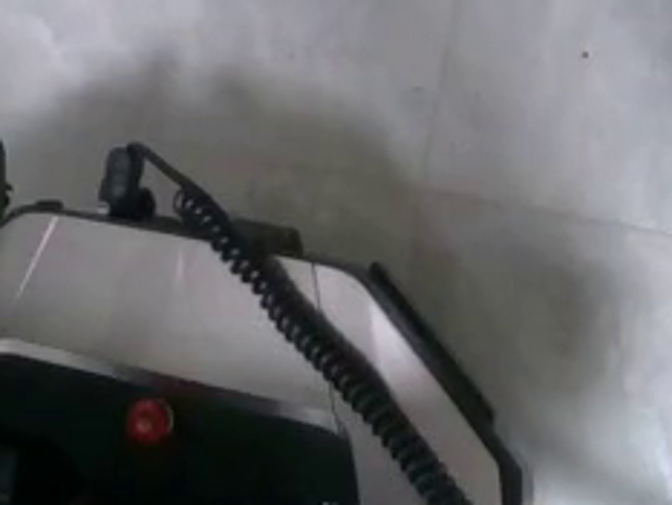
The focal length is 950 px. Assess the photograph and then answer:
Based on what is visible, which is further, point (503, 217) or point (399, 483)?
point (503, 217)

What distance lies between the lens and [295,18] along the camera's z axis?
0.801 m

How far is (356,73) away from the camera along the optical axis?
0.791m

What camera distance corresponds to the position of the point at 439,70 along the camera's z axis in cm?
77.5

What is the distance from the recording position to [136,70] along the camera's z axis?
835 millimetres

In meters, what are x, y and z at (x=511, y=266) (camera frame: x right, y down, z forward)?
(0.139, 0.010, 0.767)

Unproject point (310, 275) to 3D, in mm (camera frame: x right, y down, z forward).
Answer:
(-16, 13, 556)

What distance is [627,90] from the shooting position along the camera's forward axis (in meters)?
0.741

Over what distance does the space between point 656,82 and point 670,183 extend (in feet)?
0.259

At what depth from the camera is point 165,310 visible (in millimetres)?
581

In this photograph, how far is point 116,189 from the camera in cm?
62.0

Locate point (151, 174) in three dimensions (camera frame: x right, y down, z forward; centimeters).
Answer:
(-12.7, -5.4, 64.9)

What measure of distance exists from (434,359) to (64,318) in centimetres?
23.2

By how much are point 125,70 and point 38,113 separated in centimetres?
9.4

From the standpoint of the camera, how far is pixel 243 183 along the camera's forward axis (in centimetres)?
81.8

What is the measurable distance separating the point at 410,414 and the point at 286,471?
8.2cm

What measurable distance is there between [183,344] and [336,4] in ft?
1.158

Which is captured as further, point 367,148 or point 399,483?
point 367,148

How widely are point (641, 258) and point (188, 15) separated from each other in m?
0.429

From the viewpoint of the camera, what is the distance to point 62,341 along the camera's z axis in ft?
1.969

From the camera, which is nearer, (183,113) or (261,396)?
(261,396)
